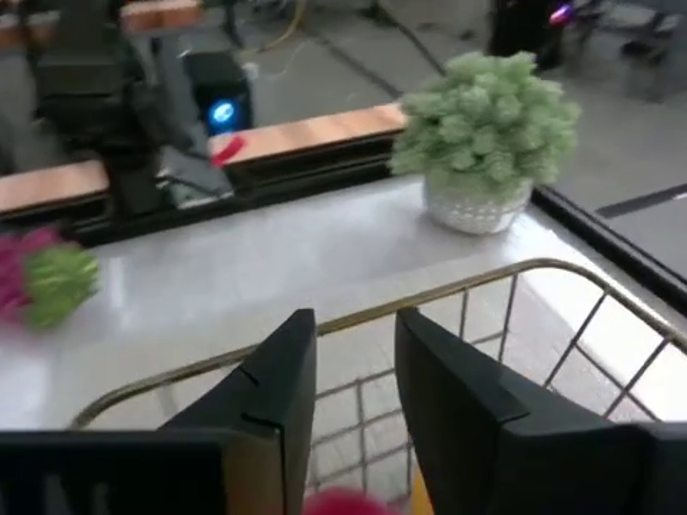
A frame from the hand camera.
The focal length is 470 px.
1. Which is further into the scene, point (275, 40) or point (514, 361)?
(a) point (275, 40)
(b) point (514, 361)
a
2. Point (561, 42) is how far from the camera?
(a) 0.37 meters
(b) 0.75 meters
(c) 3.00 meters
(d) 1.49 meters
c
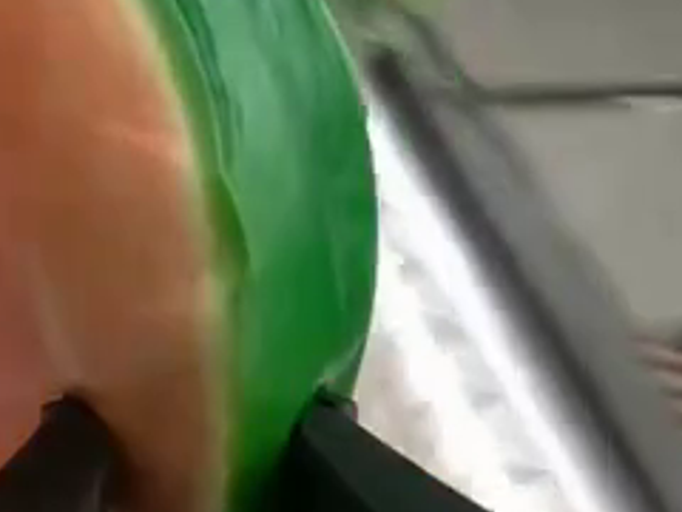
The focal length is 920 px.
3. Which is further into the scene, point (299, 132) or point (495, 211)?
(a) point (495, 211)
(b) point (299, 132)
a
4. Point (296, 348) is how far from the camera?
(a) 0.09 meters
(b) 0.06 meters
a
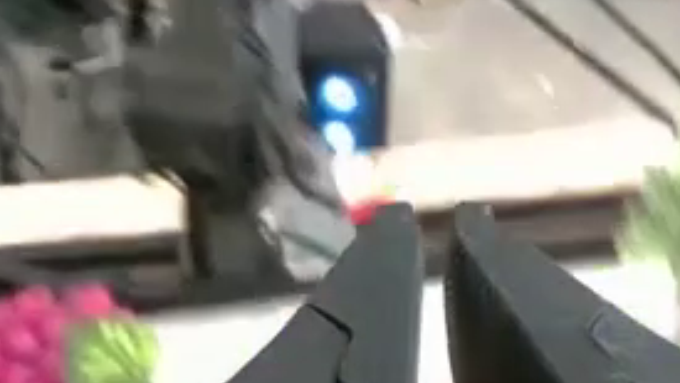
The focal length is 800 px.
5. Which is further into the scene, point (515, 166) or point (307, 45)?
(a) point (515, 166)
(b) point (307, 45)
b
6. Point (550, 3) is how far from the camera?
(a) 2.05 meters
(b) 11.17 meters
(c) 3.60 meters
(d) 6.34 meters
c
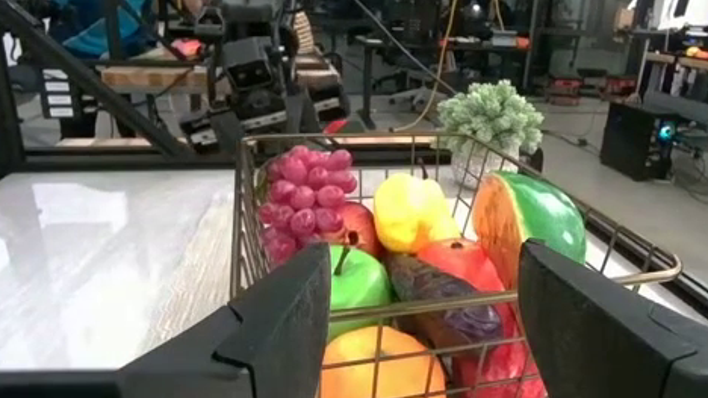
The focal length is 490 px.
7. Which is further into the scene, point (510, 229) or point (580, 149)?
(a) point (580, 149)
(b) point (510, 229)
a
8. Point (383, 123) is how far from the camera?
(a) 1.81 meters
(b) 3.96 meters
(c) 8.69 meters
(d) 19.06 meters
b
